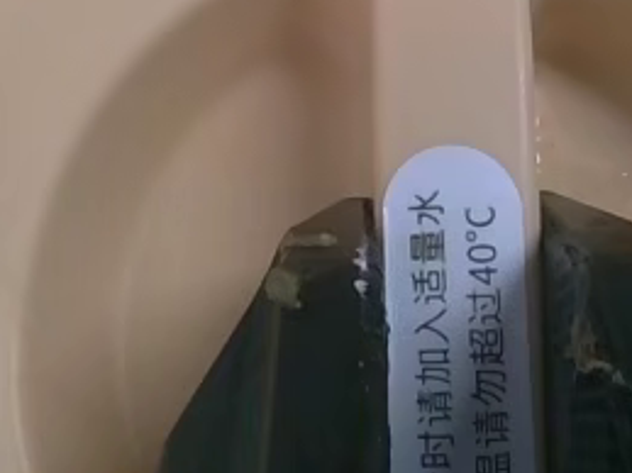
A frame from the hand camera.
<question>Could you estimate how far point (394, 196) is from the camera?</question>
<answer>Point (394, 196) sits about 0.09 meters away.</answer>
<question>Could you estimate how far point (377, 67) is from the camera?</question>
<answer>Point (377, 67) sits about 0.10 meters away.</answer>
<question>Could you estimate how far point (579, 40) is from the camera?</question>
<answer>Point (579, 40) sits about 0.11 meters away.</answer>
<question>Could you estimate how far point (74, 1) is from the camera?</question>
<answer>Point (74, 1) sits about 0.11 meters away.</answer>
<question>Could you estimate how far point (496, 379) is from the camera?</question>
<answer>Point (496, 379) sits about 0.09 meters away.</answer>
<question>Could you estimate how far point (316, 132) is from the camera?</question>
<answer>Point (316, 132) sits about 0.12 meters away.</answer>
